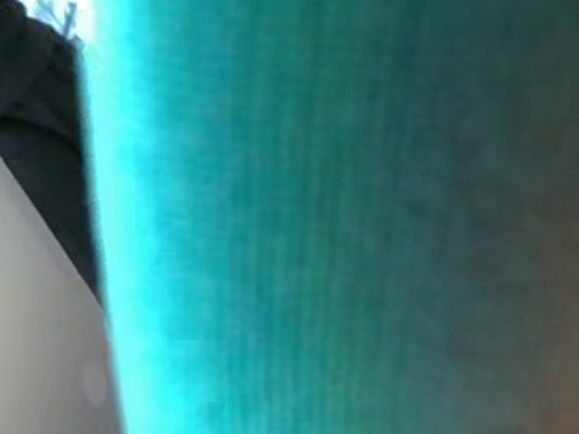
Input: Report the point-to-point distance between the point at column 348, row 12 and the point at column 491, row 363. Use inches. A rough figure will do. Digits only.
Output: 1
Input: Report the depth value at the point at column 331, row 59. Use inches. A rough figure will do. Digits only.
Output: 2
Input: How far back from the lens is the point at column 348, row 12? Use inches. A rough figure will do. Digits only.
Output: 2
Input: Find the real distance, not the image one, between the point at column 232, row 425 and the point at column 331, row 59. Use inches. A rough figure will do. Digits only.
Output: 1
